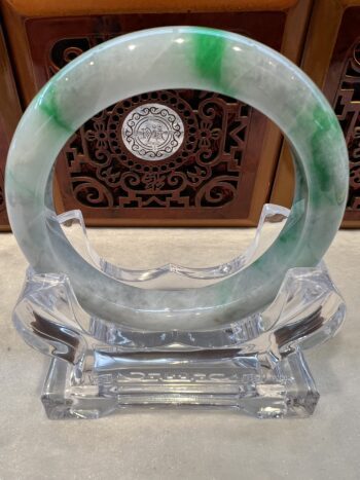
camera-to-glass display stand at (180, 356) distance: 7 in
the circular carved medallion at (152, 132) depth: 9 in
the green and white bangle at (201, 73) depth estimate: 6 in
